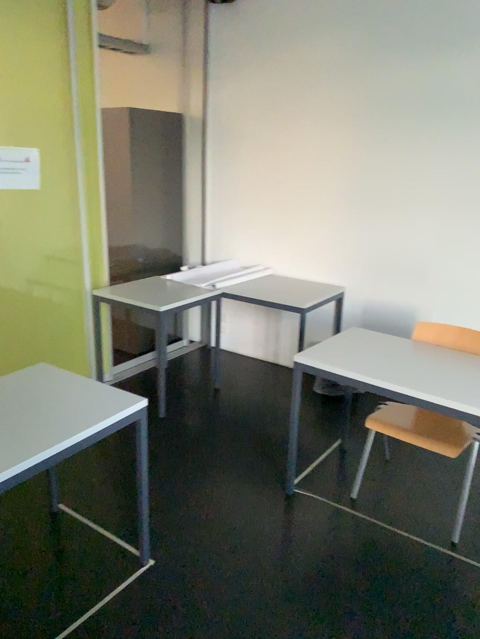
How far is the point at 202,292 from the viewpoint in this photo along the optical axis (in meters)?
3.48

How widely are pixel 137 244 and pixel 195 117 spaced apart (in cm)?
110

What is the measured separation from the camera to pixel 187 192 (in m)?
4.34

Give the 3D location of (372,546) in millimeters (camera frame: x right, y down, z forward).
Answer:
(569, 999, 2264)

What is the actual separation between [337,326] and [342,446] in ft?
3.35

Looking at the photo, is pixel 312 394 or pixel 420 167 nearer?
pixel 420 167

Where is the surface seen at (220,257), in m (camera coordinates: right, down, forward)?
(-0.16, -0.45, 4.35)

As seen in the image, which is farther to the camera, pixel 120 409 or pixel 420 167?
pixel 420 167

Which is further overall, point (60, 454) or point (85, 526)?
point (85, 526)

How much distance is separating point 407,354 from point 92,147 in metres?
2.25

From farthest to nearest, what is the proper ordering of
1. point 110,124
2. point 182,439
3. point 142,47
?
point 142,47
point 110,124
point 182,439

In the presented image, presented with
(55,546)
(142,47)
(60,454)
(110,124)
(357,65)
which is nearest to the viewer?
(60,454)

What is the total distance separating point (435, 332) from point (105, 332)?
7.30ft

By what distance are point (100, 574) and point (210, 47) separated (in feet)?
11.7

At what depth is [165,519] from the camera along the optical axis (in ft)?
7.86

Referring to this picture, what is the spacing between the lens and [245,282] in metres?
3.69

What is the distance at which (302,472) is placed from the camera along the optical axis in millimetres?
2768

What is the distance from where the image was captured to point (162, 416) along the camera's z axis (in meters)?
3.34

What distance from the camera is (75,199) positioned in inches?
130

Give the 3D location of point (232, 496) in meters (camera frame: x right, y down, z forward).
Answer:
(-0.03, 0.89, 2.57)

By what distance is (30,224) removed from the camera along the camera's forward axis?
309 cm

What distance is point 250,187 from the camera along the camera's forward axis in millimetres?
4020

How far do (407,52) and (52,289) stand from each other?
2590 mm
